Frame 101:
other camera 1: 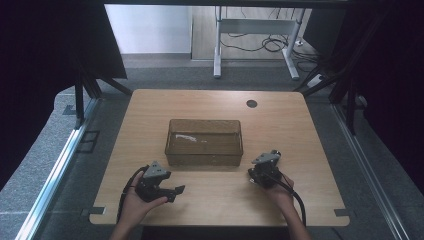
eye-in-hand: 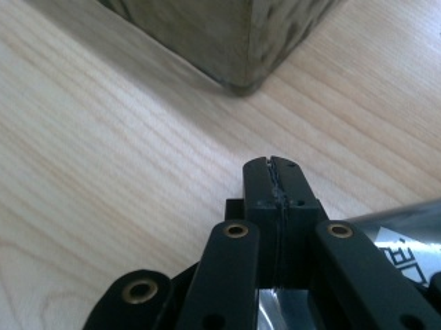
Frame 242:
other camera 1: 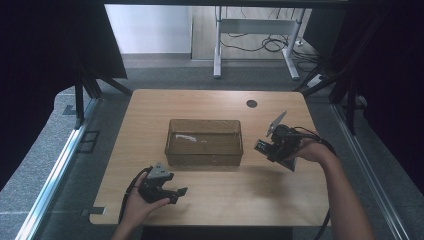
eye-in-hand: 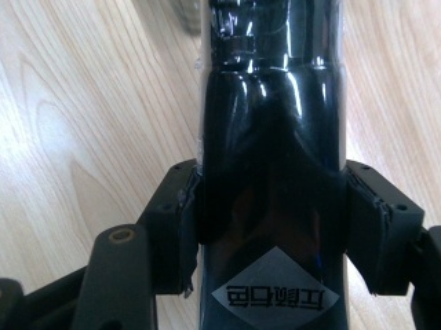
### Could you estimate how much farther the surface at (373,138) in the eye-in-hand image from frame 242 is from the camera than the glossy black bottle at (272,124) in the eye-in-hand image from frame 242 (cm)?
10.8 cm, approximately.

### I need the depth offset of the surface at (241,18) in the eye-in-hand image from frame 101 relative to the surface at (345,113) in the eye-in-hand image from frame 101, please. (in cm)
Estimated -3.3 cm.

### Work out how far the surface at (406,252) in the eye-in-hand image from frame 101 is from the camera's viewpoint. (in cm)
Roughly 8.8 cm.

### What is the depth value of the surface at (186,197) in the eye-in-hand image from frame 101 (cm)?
That's 11.3 cm.

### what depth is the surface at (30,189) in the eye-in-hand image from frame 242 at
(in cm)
19.5 cm or so.

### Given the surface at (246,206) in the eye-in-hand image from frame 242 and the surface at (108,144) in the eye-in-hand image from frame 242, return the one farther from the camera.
I think the surface at (108,144) in the eye-in-hand image from frame 242.

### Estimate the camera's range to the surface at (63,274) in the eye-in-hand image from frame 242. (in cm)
The surface at (63,274) in the eye-in-hand image from frame 242 sits about 19.5 cm away.

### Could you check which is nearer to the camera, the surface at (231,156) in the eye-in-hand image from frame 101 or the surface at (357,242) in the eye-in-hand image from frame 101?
The surface at (357,242) in the eye-in-hand image from frame 101 is in front.

